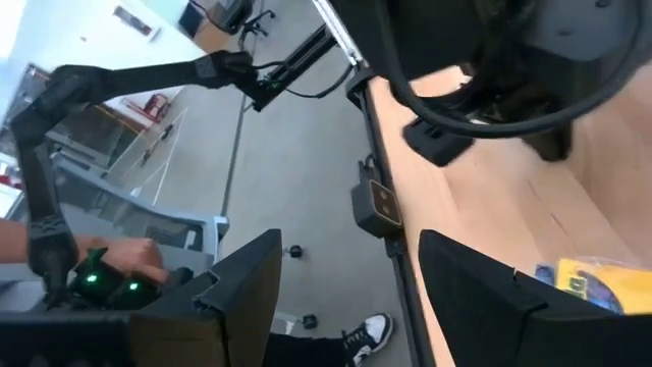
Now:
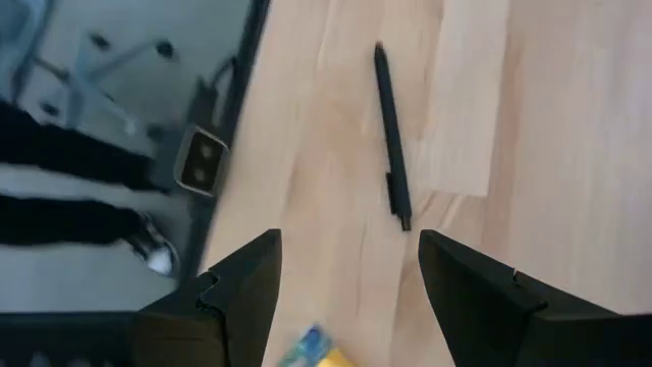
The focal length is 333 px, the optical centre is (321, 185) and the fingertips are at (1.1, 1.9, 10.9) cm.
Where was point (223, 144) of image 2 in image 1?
[391, 191]
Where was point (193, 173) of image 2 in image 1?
[382, 208]
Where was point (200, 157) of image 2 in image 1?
[381, 198]
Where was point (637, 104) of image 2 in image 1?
out of view
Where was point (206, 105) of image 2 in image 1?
[369, 173]
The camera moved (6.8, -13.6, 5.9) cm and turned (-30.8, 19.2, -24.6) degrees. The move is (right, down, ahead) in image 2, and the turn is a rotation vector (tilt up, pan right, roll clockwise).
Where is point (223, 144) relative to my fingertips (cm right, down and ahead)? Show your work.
Match in image 1: (391, 191)
Lens distortion: small
With the camera's turn undone = (391, 191) rotated by (30.8, -19.2, 24.6) degrees = (313, 9)
Disparity in y = 9 - 144 = -135 px
Pixels from centre = 9 - 185 = -176 px
Depth = (focal length * move down - pixels from centre * move ahead) / disparity = (333 * (-13.6) - (-176) * 5.9) / (-135) = (-4528.8 - (-1038.4)) / (-135) = -3490.4 / (-135) = 25.9 cm
Right of the camera = (x - centre x) * depth / focal length = (223 - 321) * 25.9 / 333 = -7.6 cm
Down from the camera = (y - centre y) * depth / focal length = (144 - 185) * 25.9 / 333 = -3.2 cm
From the fingertips = (right, down, depth) - fingertips = (-7.6, -3.2, 25.9) - (1.1, 1.9, 10.9) = (-8.7, -5.1, 15.0) cm
Between the fingers? no
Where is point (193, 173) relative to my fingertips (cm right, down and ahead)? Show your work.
Match in image 1: (382, 208)
Lens distortion: small
With the camera's turn undone = (382, 208) rotated by (30.8, -19.2, 24.6) degrees = (296, 22)
Disparity in y = 22 - 173 = -151 px
Pixels from centre = 22 - 185 = -163 px
Depth = (focal length * move down - pixels from centre * move ahead) / disparity = (333 * (-13.6) - (-163) * 5.9) / (-151) = (-4528.8 - (-961.7)) / (-151) = -3567.1 / (-151) = 23.6 cm
Right of the camera = (x - centre x) * depth / focal length = (193 - 321) * 23.6 / 333 = -9.1 cm
Down from the camera = (y - centre y) * depth / focal length = (173 - 185) * 23.6 / 333 = -0.9 cm
From the fingertips = (right, down, depth) - fingertips = (-9.1, -0.9, 23.6) - (1.1, 1.9, 10.9) = (-10.2, -2.8, 12.7) cm
Between the fingers? no
